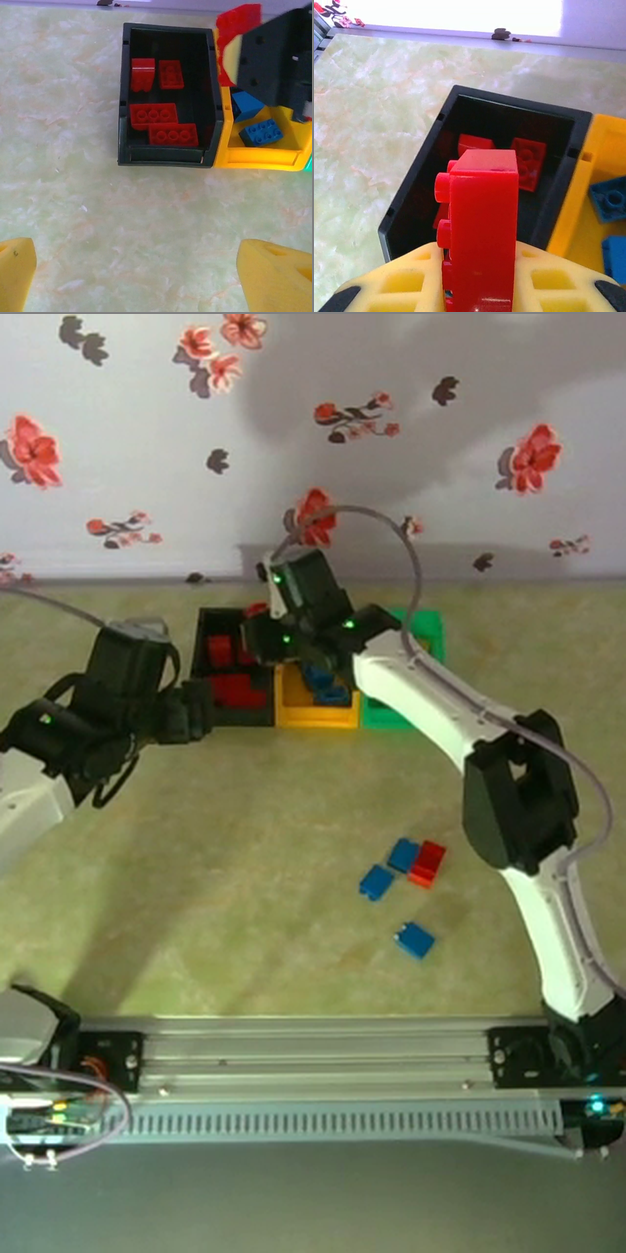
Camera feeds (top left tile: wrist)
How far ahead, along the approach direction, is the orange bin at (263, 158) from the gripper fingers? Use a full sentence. In the gripper's forward direction, the gap from the tips to the orange bin at (263, 158) measures 8.4 inches.
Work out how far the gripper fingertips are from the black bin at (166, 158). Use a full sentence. From the fingertips, the distance to the black bin at (166, 158) comes to 8.9 inches.
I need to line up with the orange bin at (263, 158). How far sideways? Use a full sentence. Measured sideways from the fingers, the position of the orange bin at (263, 158) is 6.3 inches right.
